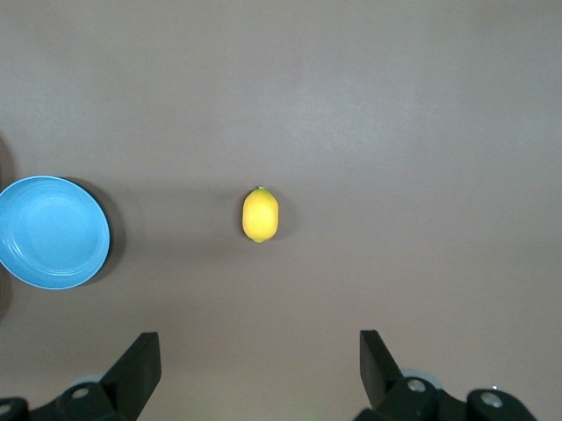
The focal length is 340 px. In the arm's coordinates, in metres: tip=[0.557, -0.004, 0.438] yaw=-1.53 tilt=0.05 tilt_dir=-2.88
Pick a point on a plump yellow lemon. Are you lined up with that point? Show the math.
Plump yellow lemon: pixel (260, 212)
Spot straight below the gripper: (271, 209)
Offset right in the picture ≈ -0.017 m
Offset up in the picture ≈ -0.004 m
Picture right, in the arm's axes = (cos(yaw), sin(yaw)) = (cos(-1.53), sin(-1.53)) = (0.041, -0.999)
Picture up, in the arm's axes = (-sin(yaw), cos(yaw)) = (0.999, 0.041)
Move = offset right * picture right + offset up * picture up = -0.017 * (0.041, -0.999) + (-0.004) * (0.999, 0.041) = (-0.005, 0.017) m
Goal = tip + move = (0.557, -0.004) + (-0.005, 0.017) = (0.552, 0.013) m
Distance to move = sqrt((-0.005)^2 + 0.017^2) = 0.018 m
Lined up (within 0.02 m)? 0.018 < 0.02, so yes
